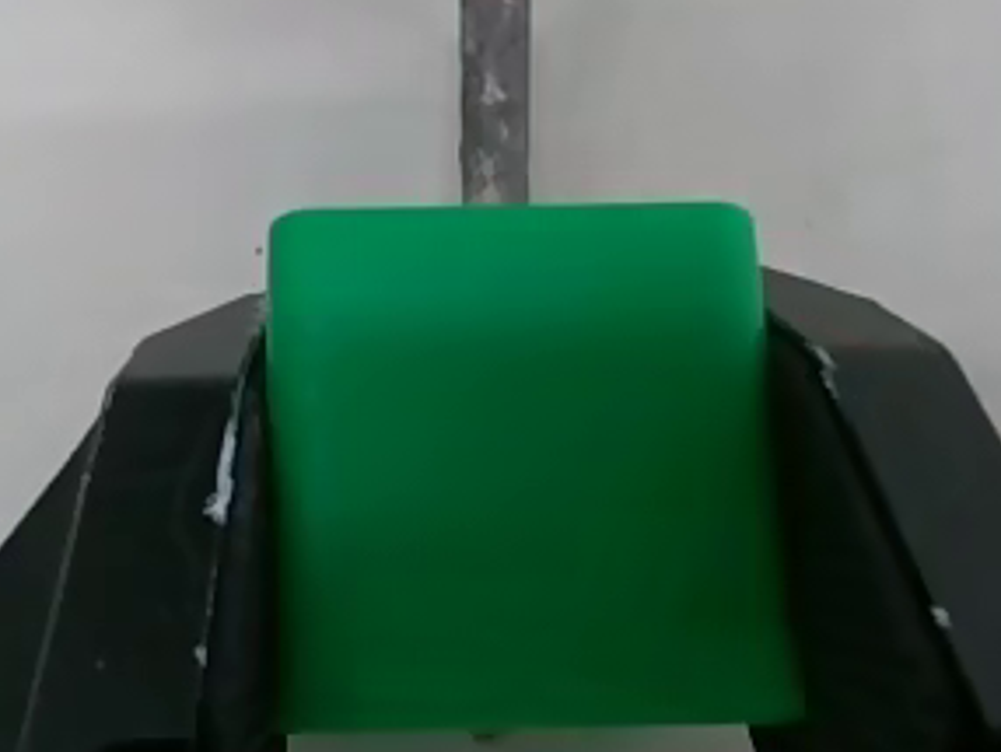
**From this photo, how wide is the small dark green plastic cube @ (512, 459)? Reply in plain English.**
A gripper closing on the small dark green plastic cube @ (512, 459) needs an opening of about 2.7 centimeters.

